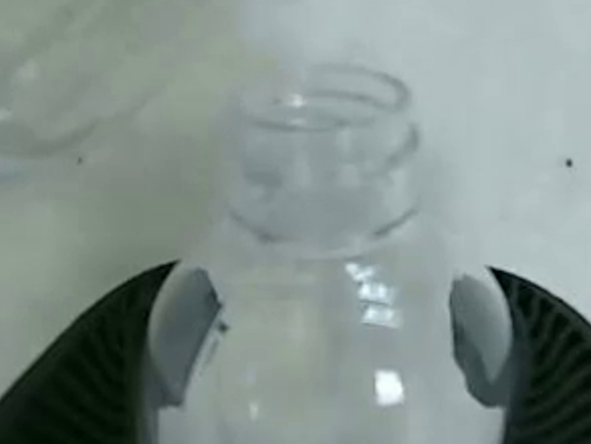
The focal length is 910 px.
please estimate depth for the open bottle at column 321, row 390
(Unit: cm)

The depth is 13.5cm.

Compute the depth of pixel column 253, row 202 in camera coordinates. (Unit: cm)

Pixel column 253, row 202 sits about 12.8cm away.

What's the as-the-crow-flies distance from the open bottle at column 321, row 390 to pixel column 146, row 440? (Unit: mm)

Around 39mm, point to point.

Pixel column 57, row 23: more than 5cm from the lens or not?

yes

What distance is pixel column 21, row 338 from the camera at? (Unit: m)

0.136m, roughly.

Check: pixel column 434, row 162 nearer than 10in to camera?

yes

